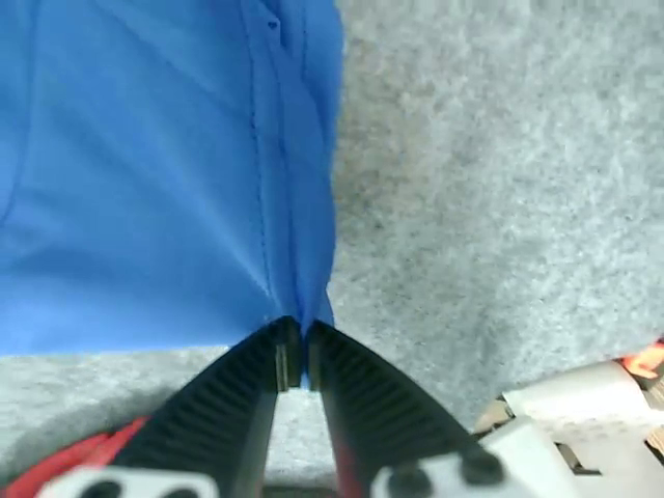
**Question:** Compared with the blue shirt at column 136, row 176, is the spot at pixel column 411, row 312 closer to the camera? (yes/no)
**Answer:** No.

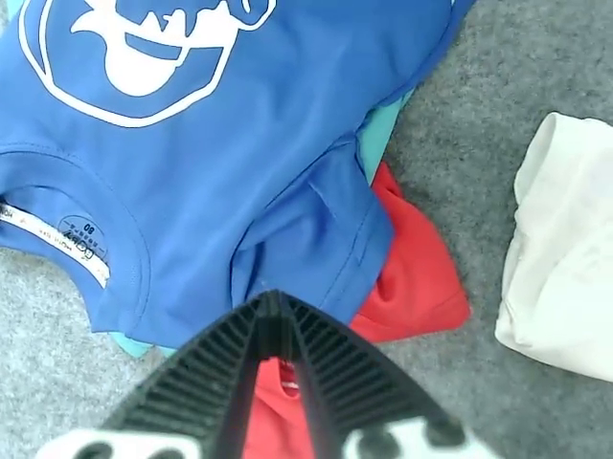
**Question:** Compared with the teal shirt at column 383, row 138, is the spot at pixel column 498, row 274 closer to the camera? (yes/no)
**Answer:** No.

